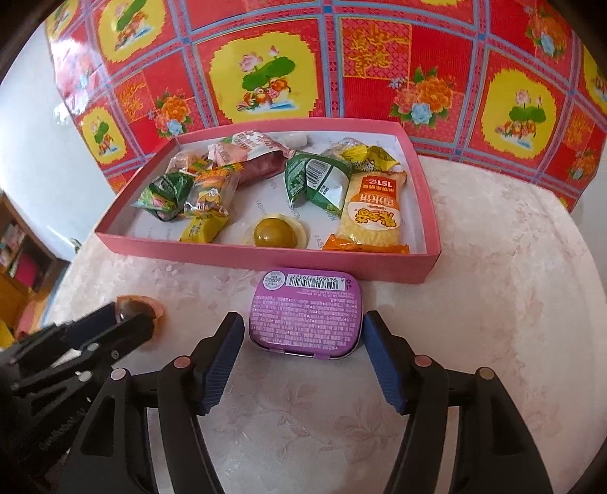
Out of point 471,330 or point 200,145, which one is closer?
point 471,330

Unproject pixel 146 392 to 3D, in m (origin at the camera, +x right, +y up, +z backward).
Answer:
(-0.056, -0.049, -0.058)

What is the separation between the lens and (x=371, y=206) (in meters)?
0.141

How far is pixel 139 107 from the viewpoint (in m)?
0.202

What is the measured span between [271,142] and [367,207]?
0.375 ft

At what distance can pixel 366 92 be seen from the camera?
0.183m

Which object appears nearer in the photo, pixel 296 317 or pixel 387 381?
pixel 387 381

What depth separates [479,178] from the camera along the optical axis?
18.9 centimetres

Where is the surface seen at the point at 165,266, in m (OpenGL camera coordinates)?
(-0.109, -0.009, -0.160)

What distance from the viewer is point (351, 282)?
12.0 cm

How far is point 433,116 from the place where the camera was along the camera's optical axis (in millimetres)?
184

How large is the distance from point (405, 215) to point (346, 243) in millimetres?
64

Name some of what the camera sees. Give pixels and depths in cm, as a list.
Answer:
- purple tin (305,314): 11.1 cm
- pink box (266,262): 13.5 cm

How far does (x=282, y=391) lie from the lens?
0.105 m

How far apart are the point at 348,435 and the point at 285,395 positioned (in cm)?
3.9

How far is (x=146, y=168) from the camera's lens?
0.212m

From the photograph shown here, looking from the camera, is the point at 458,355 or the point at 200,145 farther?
the point at 200,145

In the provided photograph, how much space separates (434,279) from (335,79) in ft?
0.648
